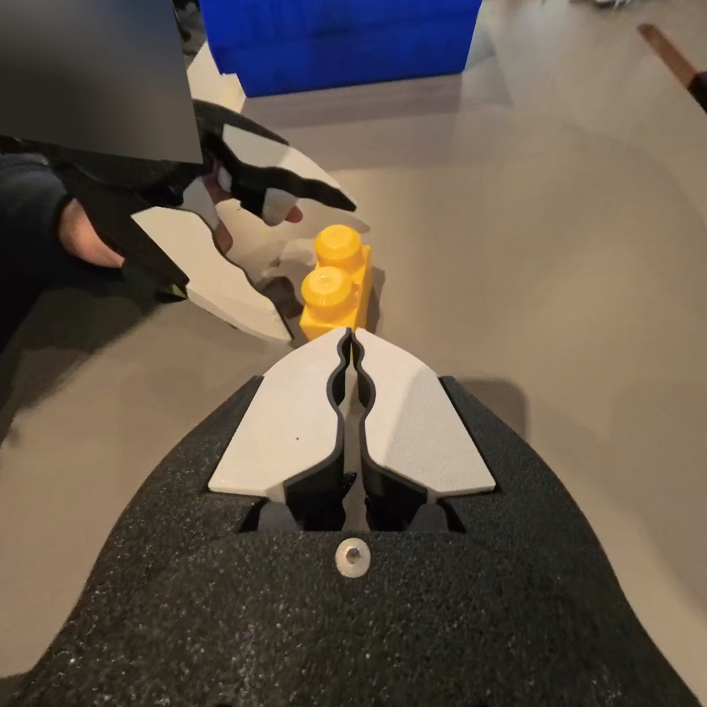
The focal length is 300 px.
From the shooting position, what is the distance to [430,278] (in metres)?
0.221

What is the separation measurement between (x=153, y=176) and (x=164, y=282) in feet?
0.390

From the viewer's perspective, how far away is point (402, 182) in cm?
27.2

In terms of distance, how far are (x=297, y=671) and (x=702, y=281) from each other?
299mm

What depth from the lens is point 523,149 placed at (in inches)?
10.82

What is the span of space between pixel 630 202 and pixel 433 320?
0.191m

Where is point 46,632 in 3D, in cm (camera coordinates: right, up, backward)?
(-15.2, -13.8, -14.7)

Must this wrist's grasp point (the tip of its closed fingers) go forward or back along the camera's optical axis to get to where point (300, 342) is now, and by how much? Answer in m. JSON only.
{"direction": "forward", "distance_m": 0.065}

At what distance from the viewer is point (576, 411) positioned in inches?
6.62

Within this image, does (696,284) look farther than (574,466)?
Yes

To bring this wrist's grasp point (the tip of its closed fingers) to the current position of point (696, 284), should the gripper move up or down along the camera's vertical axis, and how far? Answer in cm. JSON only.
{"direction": "up", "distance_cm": 3.5}

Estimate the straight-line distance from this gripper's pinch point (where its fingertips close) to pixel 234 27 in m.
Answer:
0.389

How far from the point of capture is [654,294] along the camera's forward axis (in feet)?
0.643

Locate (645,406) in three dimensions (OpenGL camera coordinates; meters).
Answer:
(0.163, -0.030, -0.165)

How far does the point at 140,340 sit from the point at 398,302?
195mm

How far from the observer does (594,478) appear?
0.501ft

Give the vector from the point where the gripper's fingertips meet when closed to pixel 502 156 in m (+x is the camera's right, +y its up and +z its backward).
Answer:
(0.138, 0.172, -0.131)

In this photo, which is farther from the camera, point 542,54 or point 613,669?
point 542,54

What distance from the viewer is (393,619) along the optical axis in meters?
0.042

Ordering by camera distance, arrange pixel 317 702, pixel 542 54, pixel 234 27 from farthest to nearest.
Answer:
pixel 542 54 > pixel 234 27 > pixel 317 702

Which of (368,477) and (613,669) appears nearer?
(613,669)

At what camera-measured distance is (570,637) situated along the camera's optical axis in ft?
0.133

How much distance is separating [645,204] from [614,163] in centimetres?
5.3

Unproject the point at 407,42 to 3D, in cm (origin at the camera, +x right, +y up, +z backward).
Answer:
(5.9, 33.5, -32.0)

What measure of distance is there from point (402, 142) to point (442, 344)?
0.756 feet

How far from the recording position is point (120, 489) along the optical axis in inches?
6.87

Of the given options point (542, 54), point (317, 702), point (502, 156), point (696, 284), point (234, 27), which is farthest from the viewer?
point (542, 54)
